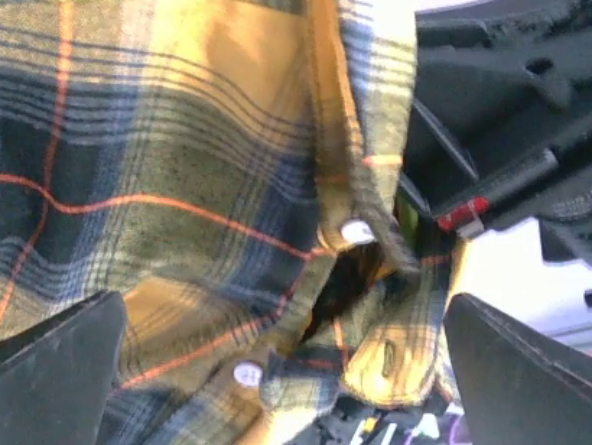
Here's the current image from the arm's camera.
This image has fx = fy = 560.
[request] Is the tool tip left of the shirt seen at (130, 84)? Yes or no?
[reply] No
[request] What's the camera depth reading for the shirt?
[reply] 15.1 centimeters
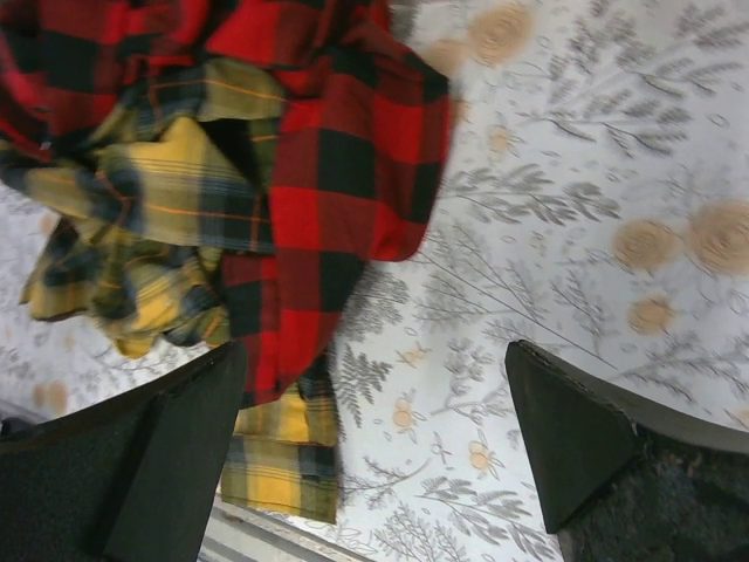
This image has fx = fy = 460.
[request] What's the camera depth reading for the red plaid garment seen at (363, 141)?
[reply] 29.0 centimeters
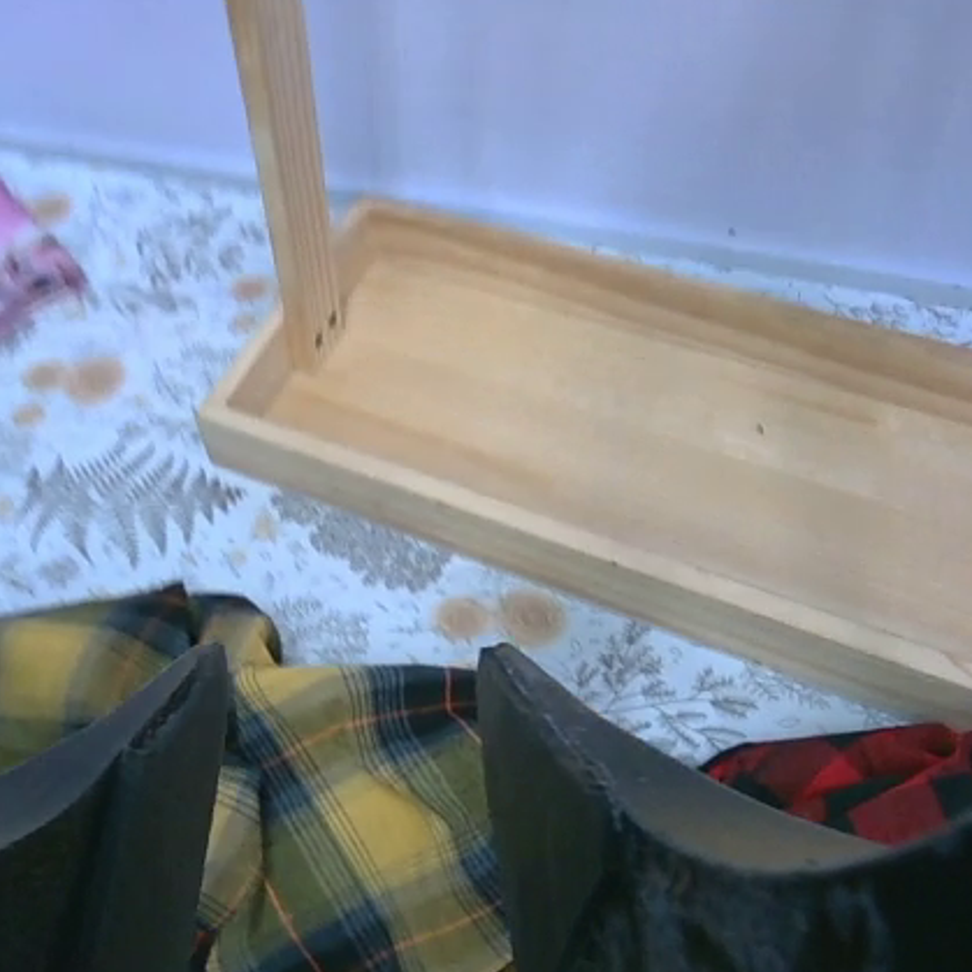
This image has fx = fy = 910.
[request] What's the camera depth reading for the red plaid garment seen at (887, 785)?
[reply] 40.8 centimeters
